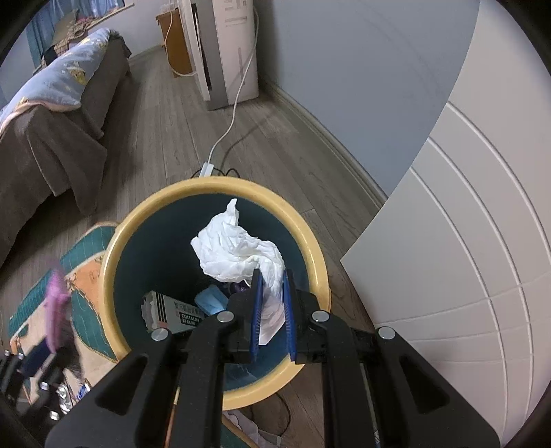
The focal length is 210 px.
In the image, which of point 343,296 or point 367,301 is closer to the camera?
point 367,301

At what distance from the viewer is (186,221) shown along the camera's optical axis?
277mm

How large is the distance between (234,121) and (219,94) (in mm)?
155

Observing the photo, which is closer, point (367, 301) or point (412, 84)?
point (412, 84)

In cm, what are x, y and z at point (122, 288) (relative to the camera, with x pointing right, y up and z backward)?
(-18.5, -7.8, -20.5)

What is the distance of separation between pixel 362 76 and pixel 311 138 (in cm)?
31.8

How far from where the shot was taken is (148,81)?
1091 mm

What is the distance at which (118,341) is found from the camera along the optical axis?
155 millimetres

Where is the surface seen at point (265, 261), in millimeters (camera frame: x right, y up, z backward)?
(-4, -20, -116)

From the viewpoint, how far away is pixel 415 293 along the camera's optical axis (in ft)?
0.786

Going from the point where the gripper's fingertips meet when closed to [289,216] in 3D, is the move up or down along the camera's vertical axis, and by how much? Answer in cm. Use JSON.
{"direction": "up", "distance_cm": 4.6}

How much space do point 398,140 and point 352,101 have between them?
0.156 meters

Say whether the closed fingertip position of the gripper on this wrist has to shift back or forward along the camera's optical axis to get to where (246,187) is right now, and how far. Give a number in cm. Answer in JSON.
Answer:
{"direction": "forward", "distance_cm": 11.5}

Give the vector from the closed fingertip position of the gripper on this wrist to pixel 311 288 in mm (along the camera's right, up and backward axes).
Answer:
(37, -24, -68)

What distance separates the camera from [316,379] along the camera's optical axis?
354 mm

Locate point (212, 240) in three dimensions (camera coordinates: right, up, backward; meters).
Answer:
(-0.043, -0.010, -0.147)

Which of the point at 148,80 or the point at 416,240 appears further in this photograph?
the point at 148,80

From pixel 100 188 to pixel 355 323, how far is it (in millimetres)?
935

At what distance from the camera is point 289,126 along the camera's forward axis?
0.705 metres

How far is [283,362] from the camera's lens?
16.2 centimetres

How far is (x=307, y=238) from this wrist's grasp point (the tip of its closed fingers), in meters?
0.095

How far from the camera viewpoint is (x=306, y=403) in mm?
328

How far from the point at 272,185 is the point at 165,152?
0.428m

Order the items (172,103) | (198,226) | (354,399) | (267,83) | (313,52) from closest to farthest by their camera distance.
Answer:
(354,399), (198,226), (313,52), (267,83), (172,103)

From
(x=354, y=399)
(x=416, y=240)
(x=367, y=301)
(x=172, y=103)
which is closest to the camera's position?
(x=354, y=399)

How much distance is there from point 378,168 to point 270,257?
17.65 inches

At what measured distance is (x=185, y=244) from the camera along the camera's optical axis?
0.308 metres
